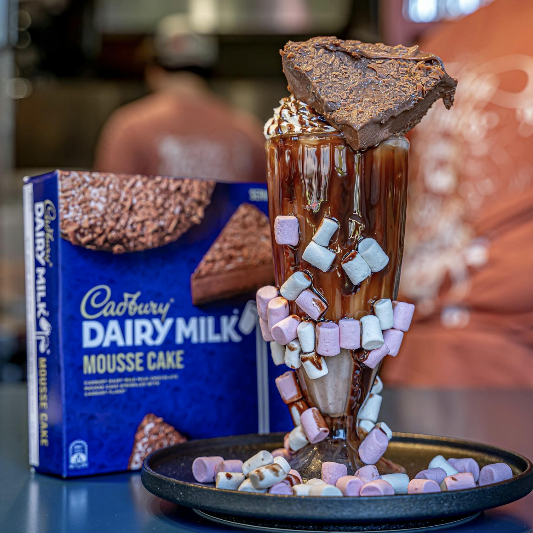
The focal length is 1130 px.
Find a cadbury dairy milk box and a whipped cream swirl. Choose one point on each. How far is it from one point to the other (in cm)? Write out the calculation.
Cadbury dairy milk box: pixel (143, 317), depth ≈ 76.8 cm
Whipped cream swirl: pixel (295, 119), depth ≈ 66.1 cm
Gap across the image ≈ 15.7 cm
Depth gap = 76.8 - 66.1 = 10.7 cm
Straight-line distance = √(gap across the image² + depth gap²) = √(15.7² + 10.7²) = 19.0 cm
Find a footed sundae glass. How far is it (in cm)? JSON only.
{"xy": [359, 215], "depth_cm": 64.7}
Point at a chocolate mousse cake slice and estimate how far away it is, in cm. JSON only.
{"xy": [366, 85], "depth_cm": 65.3}
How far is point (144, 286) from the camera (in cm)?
77.2
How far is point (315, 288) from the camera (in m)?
0.656
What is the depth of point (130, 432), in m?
0.761
